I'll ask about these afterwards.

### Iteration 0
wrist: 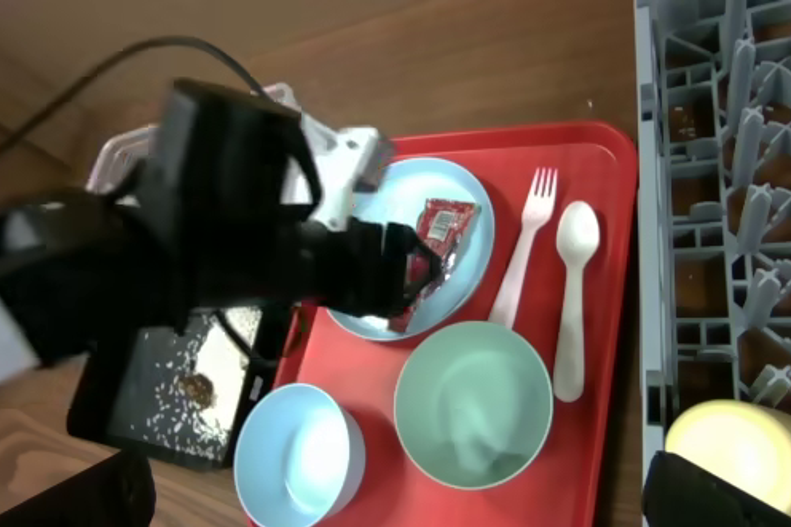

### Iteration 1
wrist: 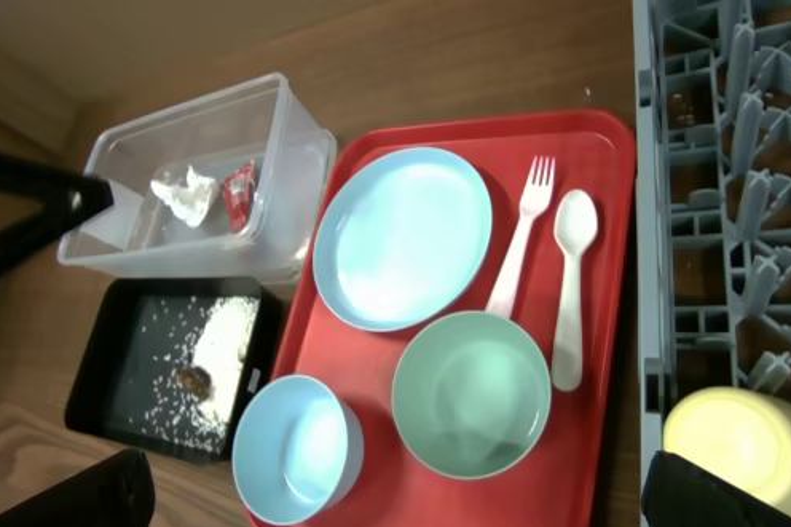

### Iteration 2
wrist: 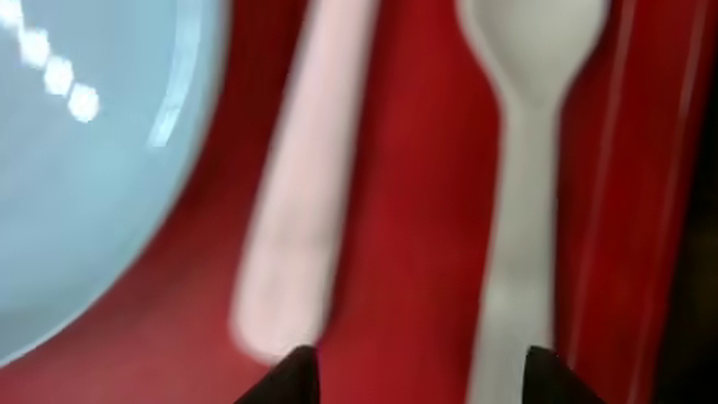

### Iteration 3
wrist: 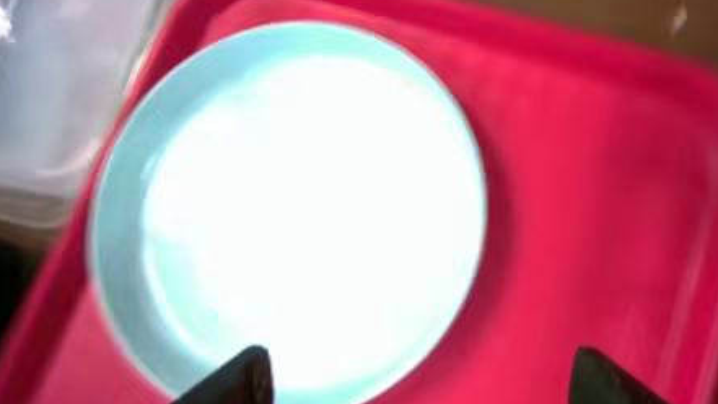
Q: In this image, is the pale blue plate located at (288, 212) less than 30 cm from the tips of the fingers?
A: yep
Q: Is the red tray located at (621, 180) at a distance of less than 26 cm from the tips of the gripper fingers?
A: yep
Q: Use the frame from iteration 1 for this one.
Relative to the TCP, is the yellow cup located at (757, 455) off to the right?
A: yep
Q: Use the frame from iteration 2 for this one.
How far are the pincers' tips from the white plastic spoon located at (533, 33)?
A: 7.9 cm in a straight line.
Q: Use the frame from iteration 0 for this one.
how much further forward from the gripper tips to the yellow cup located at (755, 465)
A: Roughly 10.6 cm ahead of the tips.
